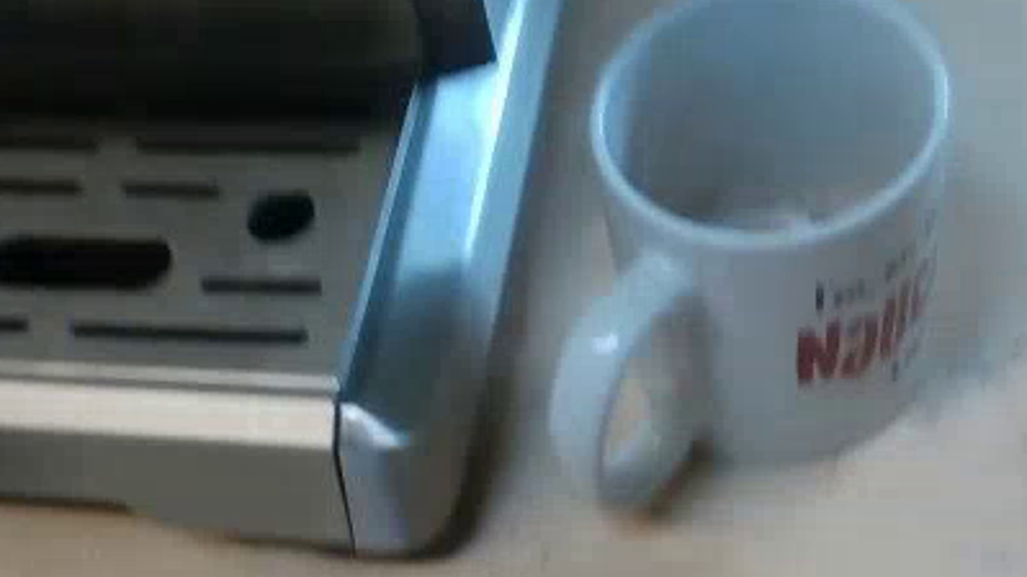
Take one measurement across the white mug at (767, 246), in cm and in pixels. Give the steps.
Actual span ≈ 8.1 cm
Edges: (608, 225), (934, 268)
Span in the image = √((934 − 608)² + (268 − 225)²) = 329 px
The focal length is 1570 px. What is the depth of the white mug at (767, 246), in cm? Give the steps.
Depth = focal length × actual span / span in the image = 1570 × 8.1 / 329 = 38.7 cm
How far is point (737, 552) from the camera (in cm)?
41.3
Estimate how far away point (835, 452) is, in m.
0.42
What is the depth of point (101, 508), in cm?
45.7
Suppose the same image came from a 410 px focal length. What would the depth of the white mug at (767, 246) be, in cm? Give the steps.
Depth = focal length × actual span / span in the image = 410 × 8.1 / 329 = 10.1 cm
